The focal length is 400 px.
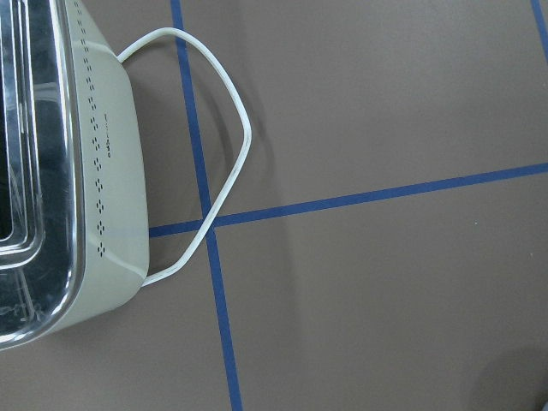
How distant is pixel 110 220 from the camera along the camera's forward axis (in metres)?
0.26

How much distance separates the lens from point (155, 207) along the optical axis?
391 mm

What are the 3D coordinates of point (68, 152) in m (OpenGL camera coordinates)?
(-0.111, 0.029, -0.215)

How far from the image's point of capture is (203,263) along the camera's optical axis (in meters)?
0.39

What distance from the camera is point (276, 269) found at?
39.4 centimetres

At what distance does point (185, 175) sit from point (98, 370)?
0.20 metres

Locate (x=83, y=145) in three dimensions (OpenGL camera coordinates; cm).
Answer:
(-10.9, 3.5, -22.8)

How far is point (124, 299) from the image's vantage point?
33.7 cm

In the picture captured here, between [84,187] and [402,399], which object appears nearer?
[84,187]

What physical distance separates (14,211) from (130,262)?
0.11 metres

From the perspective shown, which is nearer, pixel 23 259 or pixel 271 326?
pixel 23 259

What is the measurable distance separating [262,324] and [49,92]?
0.882 ft

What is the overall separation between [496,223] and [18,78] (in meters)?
0.43

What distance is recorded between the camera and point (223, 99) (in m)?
0.41

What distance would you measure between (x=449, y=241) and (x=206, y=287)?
25.1cm

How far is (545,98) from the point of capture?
0.44 meters

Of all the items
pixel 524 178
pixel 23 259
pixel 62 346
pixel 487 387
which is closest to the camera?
pixel 23 259

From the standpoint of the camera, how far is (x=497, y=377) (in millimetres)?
396

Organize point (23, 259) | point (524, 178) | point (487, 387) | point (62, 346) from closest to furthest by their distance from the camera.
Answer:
1. point (23, 259)
2. point (62, 346)
3. point (487, 387)
4. point (524, 178)

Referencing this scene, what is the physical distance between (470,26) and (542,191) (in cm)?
19.6

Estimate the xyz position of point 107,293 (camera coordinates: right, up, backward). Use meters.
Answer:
(-0.115, -0.059, -0.274)

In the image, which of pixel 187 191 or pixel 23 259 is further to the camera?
pixel 187 191

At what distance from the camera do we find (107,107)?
28.3cm
